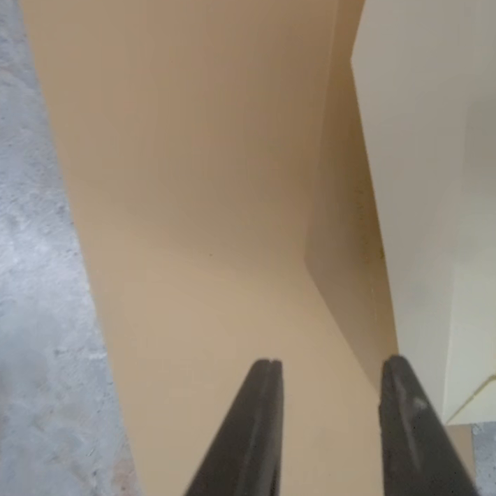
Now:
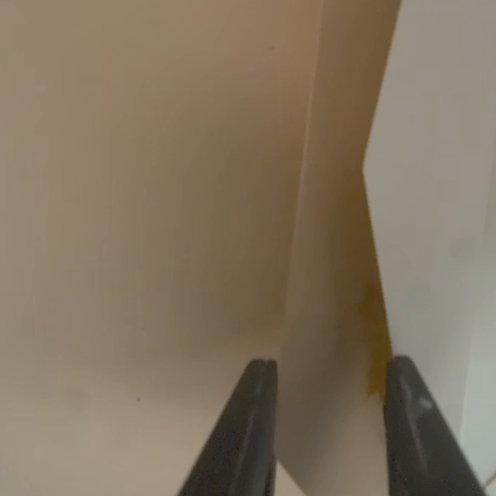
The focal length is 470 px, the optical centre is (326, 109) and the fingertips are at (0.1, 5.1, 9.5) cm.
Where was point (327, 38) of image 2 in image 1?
out of view
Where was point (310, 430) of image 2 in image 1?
[347, 298]
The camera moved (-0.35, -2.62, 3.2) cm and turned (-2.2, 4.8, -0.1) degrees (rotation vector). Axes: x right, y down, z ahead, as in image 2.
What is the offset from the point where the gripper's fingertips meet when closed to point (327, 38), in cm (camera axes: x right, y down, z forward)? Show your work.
In image 1: out of view, so can't triangulate
Depth by eye ≈ 10.4 cm
Right of the camera = (x − centre x) × depth ÷ focal length = (327 − 326) × 10.4 ÷ 470 = 0.0 cm
Down from the camera = (y − centre y) × depth ÷ focal length = (38 − 109) × 10.4 ÷ 470 = -1.6 cm
From the fingertips = (right, down, depth) − fingertips = (0.0, -1.6, 10.4) − (0.1, 5.1, 9.5) = (-0.1, -6.7, 0.9) cm
Would closing now pinch that exact spot? no
